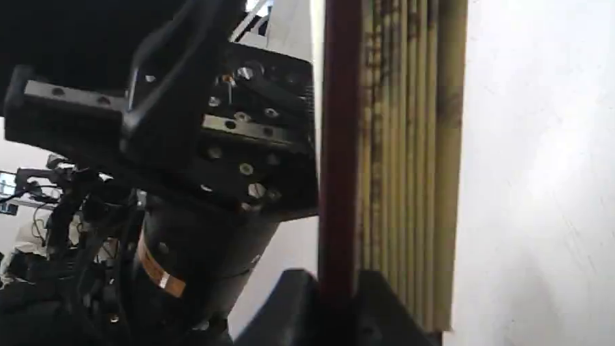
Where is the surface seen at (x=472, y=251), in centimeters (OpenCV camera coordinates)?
(8.7, 4.2, 32.5)

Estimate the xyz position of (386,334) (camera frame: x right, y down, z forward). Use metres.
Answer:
(0.011, 0.023, 0.090)

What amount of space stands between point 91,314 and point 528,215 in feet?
0.696

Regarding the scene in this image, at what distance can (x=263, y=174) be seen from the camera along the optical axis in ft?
0.787

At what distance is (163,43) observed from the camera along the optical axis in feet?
0.656

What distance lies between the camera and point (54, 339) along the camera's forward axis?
1.036 feet

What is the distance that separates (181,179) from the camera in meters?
0.229

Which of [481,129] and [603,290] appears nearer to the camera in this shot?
[603,290]

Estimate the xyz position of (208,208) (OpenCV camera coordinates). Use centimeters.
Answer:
(-3.7, 1.3, 23.5)

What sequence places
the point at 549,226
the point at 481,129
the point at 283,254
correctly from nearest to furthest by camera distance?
the point at 549,226, the point at 481,129, the point at 283,254

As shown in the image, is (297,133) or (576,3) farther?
(576,3)

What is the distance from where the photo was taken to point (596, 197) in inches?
9.97

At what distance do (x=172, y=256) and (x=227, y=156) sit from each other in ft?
0.180

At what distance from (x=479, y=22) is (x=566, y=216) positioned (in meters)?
0.149

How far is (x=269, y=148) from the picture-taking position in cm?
24.1

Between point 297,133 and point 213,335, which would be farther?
point 213,335

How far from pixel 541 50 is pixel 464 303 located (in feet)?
0.445

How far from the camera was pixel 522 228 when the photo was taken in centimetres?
29.3

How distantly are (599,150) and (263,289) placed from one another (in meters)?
0.449

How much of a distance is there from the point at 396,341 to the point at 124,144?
148 millimetres

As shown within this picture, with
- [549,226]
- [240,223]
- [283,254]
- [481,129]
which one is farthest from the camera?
[283,254]

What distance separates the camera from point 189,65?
0.643 ft

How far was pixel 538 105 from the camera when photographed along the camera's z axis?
300 millimetres
